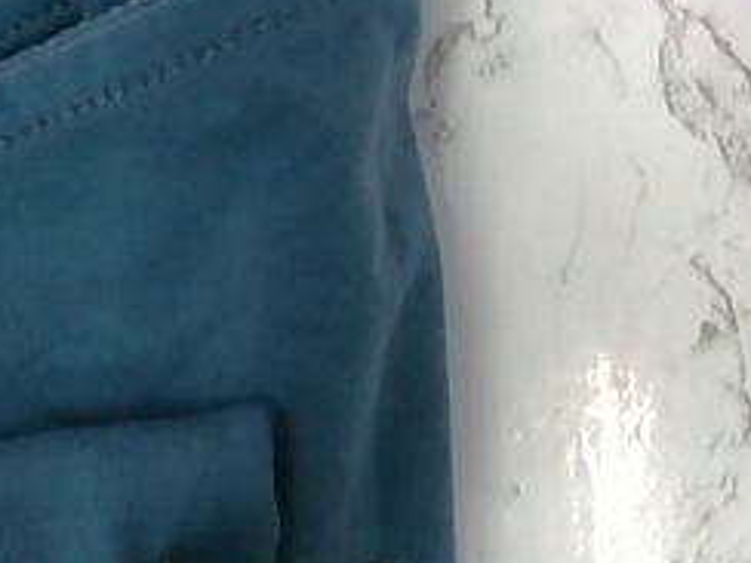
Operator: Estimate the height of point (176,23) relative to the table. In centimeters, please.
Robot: 2.3
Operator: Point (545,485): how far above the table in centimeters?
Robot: 0.0
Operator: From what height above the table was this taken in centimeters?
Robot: 16.1
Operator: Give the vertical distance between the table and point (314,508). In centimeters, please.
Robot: 1.7
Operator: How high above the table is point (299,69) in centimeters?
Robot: 1.9
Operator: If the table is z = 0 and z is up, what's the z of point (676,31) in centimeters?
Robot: 0.0
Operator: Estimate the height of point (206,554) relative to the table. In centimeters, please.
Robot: 2.2
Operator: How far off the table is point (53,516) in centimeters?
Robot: 2.5
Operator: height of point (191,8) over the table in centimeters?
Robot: 2.2
